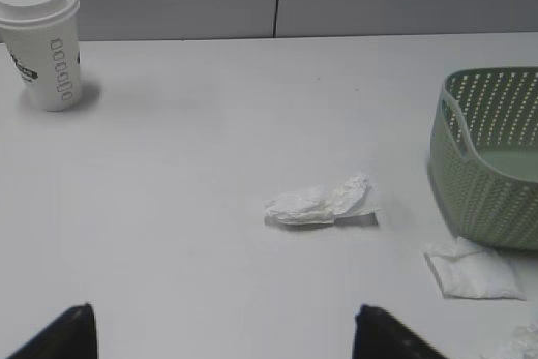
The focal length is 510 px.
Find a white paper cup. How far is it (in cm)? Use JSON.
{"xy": [36, 40], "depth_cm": 50.4}
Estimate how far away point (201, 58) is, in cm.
65.7
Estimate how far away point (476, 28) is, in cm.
70.3
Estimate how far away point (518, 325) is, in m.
0.40
